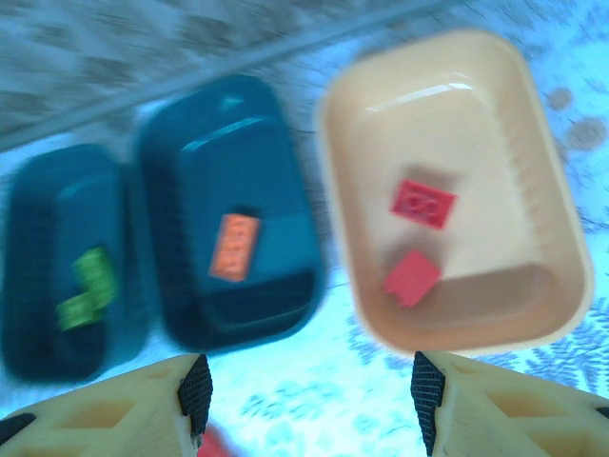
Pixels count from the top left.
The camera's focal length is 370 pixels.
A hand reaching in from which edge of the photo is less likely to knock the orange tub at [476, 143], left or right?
left
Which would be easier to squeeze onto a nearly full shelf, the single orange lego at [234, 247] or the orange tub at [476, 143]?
the single orange lego
